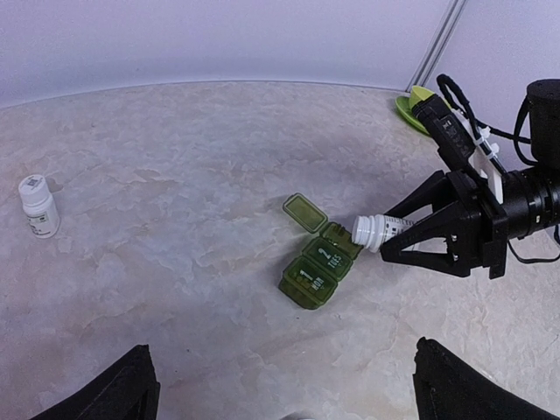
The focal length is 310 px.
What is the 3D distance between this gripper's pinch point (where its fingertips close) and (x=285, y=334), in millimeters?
140

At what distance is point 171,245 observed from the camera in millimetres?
252

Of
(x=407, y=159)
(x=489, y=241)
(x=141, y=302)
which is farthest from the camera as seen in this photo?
(x=407, y=159)

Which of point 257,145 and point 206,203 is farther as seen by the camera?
point 257,145

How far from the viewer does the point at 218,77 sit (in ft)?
1.66

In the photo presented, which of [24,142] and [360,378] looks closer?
[360,378]

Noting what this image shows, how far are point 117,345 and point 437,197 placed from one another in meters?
0.29

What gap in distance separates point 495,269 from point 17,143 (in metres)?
0.51

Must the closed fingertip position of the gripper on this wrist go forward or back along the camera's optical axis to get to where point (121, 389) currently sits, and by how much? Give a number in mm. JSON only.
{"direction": "back", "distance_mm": 24}

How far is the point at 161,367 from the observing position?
18.3 cm

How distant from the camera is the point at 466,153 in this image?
19.3 centimetres

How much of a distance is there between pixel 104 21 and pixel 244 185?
32.5 cm

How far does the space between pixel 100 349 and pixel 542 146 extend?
1.206 feet

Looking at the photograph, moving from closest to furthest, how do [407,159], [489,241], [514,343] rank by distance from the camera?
1. [489,241]
2. [514,343]
3. [407,159]

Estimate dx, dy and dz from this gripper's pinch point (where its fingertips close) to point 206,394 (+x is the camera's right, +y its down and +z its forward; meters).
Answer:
(-0.052, 0.074, 0.086)

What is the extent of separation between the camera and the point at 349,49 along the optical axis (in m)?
0.59

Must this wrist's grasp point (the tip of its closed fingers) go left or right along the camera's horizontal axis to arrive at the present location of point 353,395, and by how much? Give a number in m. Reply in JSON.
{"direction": "right", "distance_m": 0.053}

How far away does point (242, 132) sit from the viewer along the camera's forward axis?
39.0 cm

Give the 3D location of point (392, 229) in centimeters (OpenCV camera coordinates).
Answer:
(9.3, 1.6, 24.8)

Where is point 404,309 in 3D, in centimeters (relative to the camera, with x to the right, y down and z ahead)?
(11.8, 9.4, 27.0)

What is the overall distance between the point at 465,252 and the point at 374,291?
95mm

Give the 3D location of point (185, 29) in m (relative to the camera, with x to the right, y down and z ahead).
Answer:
(-0.149, -0.282, 0.410)

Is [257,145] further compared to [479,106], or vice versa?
[479,106]

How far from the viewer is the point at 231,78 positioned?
1.707ft

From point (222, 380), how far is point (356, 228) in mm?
160

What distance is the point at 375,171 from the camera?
41.3cm

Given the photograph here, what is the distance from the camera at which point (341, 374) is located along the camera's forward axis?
0.21 meters
